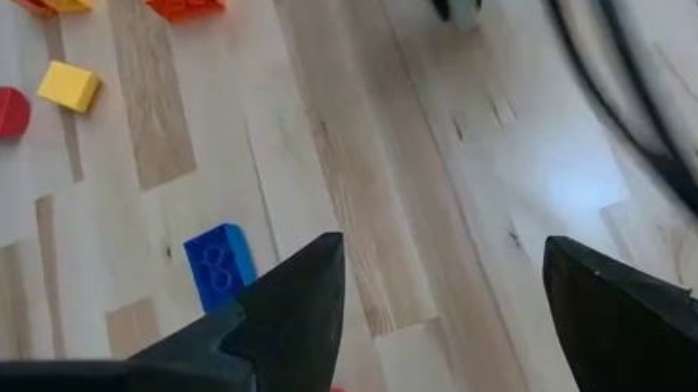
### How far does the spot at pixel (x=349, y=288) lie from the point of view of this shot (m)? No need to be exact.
0.33m.

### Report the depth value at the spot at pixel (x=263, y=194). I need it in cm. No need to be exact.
36cm.

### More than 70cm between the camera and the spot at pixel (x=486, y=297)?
No.

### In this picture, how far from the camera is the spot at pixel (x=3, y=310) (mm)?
399mm.

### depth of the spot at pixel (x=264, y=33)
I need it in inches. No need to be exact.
15in.

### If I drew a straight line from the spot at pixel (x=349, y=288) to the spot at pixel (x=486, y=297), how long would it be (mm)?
86mm.

